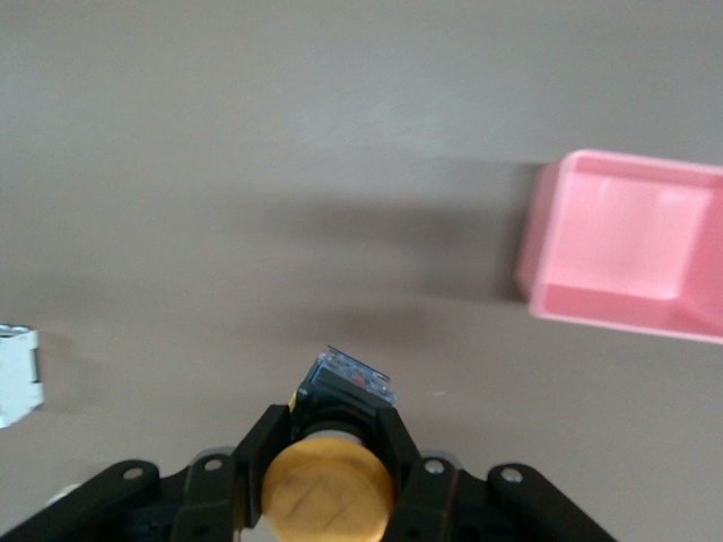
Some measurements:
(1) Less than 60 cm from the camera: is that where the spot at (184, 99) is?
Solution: yes
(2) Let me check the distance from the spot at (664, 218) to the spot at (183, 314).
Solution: 402 mm
